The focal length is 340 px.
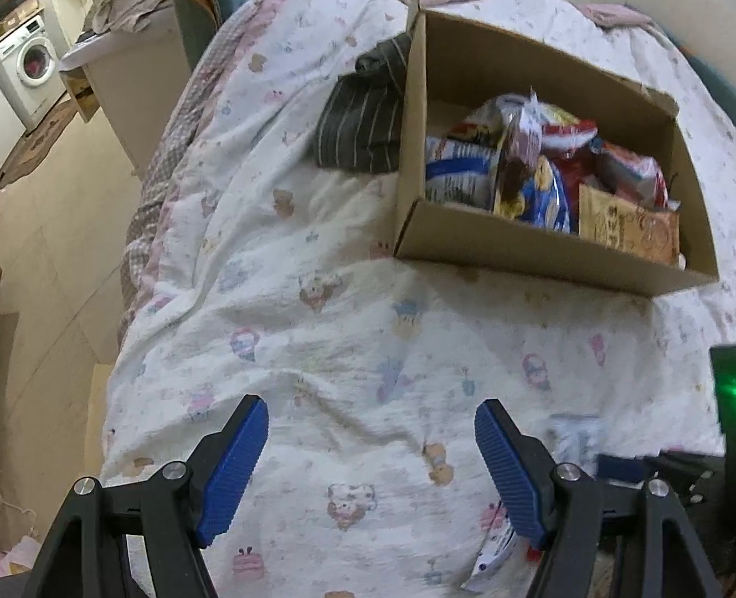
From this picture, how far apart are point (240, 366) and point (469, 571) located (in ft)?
0.639

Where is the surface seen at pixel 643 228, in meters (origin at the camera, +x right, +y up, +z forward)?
(0.218, 0.059, 0.202)

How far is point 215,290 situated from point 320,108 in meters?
0.222

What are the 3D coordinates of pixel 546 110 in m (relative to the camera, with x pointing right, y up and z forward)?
(0.144, 0.155, 0.220)

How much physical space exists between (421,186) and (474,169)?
83 mm

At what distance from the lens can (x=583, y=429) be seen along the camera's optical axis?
196 millimetres

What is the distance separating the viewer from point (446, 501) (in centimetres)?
17.3

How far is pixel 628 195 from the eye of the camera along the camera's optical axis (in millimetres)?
213

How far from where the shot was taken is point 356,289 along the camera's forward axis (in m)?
0.225

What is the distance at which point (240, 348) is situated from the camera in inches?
8.46

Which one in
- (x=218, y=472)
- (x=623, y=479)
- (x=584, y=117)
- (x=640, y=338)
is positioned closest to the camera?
(x=218, y=472)

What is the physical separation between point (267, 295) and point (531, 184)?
7.22 inches

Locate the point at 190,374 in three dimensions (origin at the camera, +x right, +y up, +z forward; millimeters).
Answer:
(-121, -50, 205)

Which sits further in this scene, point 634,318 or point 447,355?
point 634,318

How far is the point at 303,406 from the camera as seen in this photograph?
20.0 centimetres

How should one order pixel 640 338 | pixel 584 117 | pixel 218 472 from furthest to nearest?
pixel 584 117 > pixel 640 338 > pixel 218 472

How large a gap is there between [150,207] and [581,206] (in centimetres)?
42.0

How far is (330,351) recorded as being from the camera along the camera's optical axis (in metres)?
0.210

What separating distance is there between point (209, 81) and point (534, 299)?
1.412 feet

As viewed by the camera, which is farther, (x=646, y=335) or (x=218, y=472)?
(x=646, y=335)

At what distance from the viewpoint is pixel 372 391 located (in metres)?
0.201

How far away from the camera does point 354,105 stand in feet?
0.902

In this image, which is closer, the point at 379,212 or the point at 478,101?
the point at 379,212
